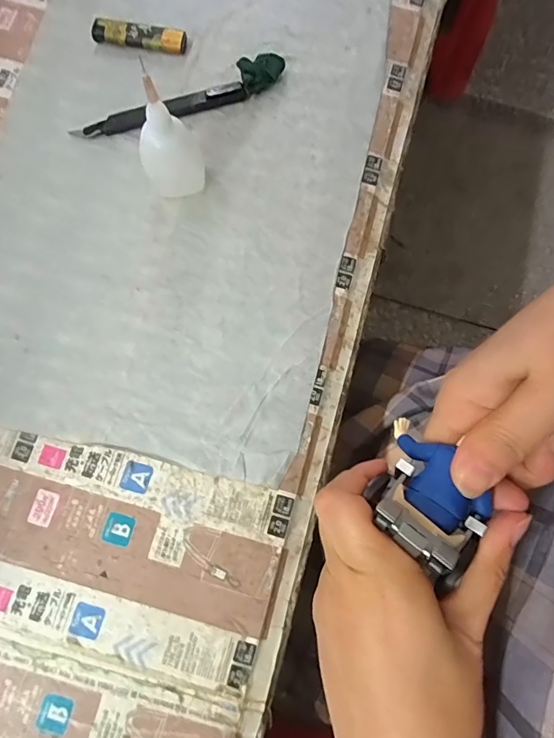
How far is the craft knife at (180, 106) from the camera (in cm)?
36.4
